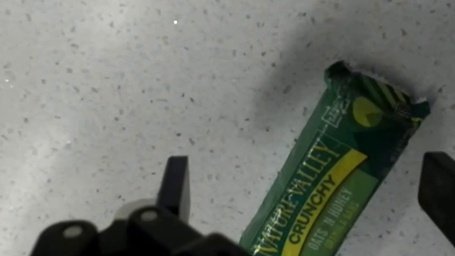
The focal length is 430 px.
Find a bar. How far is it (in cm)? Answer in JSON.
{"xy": [326, 174], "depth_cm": 18.7}
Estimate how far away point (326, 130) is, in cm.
18.5
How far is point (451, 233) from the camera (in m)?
0.140
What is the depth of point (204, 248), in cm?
9.5
